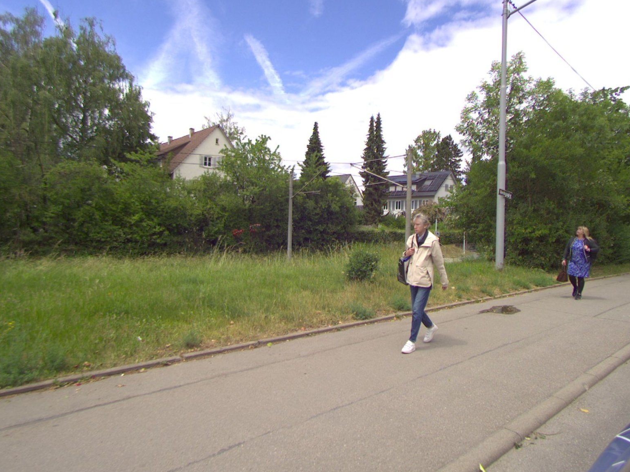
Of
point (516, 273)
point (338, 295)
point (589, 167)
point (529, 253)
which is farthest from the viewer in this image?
point (589, 167)

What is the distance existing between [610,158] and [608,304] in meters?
12.3

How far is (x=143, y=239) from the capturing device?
27.1m

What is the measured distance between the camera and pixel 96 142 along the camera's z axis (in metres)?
31.4

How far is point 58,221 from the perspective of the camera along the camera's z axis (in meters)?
26.1

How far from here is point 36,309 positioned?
5.01 metres

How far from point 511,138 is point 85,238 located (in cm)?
2479

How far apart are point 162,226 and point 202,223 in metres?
3.08

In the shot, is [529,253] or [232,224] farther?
[232,224]

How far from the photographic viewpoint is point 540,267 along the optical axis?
46.3 ft

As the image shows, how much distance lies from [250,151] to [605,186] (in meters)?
23.0

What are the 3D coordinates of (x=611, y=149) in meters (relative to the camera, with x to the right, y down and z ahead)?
(12.94, -3.63, 18.20)

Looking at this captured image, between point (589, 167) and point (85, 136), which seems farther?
point (85, 136)

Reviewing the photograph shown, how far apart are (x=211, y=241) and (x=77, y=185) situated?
9.95 metres

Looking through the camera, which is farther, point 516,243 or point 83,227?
point 83,227

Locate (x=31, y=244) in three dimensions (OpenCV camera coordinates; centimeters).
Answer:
(-1716, 48, 2415)

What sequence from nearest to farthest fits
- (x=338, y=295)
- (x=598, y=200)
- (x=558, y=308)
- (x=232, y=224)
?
(x=338, y=295) → (x=558, y=308) → (x=598, y=200) → (x=232, y=224)

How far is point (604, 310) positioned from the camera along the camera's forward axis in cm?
809

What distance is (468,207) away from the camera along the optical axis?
20.1m

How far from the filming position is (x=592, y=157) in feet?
55.0

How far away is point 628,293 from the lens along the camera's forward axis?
421 inches

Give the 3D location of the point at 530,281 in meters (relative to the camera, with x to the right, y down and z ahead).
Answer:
(5.64, 1.16, 10.90)

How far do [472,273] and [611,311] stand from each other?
3840mm
